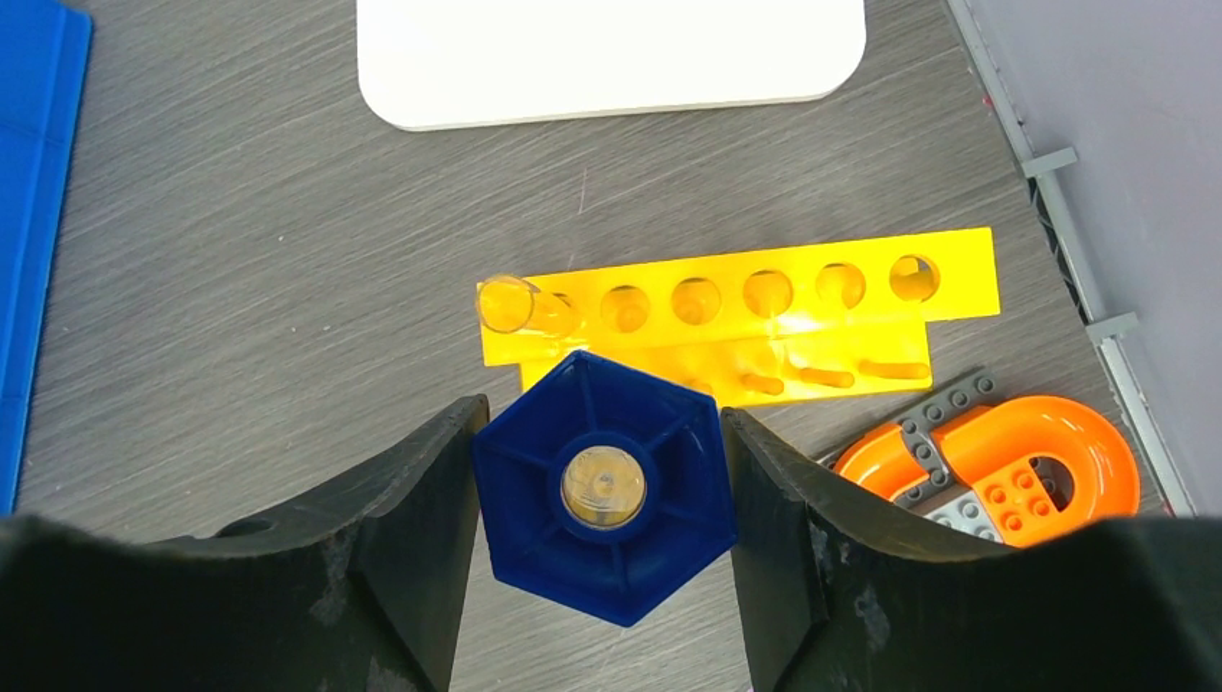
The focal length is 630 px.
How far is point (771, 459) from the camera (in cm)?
10.5
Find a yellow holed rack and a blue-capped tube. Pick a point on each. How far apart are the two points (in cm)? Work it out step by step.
Yellow holed rack: at (807, 289), depth: about 27.5 cm
Blue-capped tube: at (605, 492), depth: about 13.0 cm
Gap in the image plane: about 10.4 cm
Depth gap = 27.5 - 13.0 = 14.5 cm
Straight-line distance = sqrt(gap in the image plane^2 + depth gap^2) = sqrt(10.4^2 + 14.5^2) = 17.8 cm
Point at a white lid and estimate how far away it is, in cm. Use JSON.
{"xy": [605, 59], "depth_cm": 36.7}
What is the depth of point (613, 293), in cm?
28.3
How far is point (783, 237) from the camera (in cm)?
36.6
